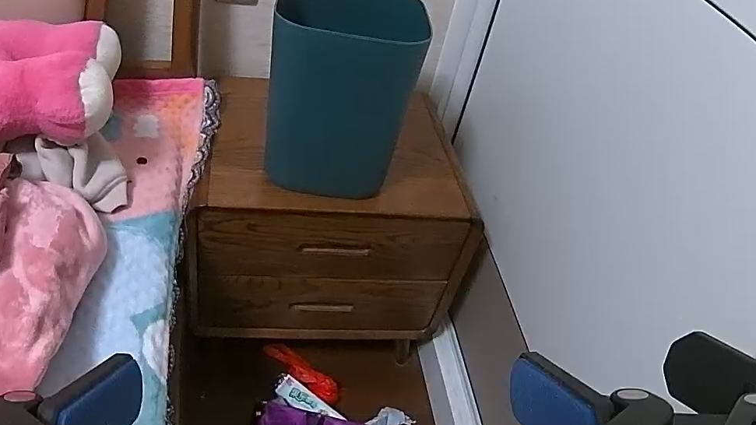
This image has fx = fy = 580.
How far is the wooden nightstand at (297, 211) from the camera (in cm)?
94.8
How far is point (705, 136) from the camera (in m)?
0.508
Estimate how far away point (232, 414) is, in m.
1.060
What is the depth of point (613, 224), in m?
0.682
